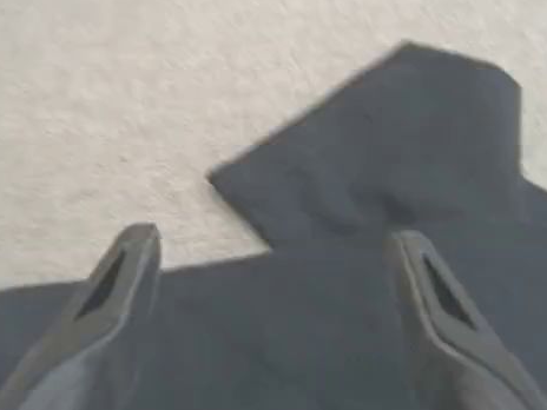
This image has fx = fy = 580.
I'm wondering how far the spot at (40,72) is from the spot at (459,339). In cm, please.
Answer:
21.3
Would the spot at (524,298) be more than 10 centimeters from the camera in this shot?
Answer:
yes
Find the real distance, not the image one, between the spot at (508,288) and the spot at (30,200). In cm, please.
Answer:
16.1
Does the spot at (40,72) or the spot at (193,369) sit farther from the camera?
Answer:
spot at (40,72)
